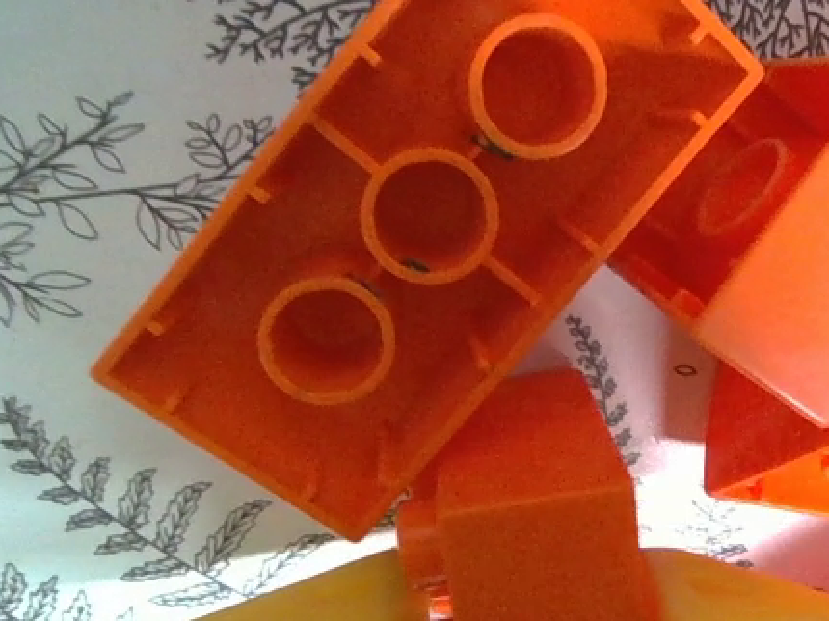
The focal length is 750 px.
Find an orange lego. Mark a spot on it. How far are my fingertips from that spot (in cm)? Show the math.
Where the fingertips would meet: pixel (535, 580), depth ≈ 9.4 cm
Orange lego: pixel (508, 112), depth ≈ 7.6 cm
Forward = object depth − fingertip depth = 7.6 − 9.4 = -1.8 cm
Right of the fingertips ≈ -0.3 cm
Down from the fingertips ≈ -5.4 cm
Total distance = √(forward² + right² + down²) = √((-1.8)² + (-0.3)² + (-5.4)²) = 5.7 cm
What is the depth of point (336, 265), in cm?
7.5
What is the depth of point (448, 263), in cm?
7.4
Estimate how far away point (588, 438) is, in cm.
8.3
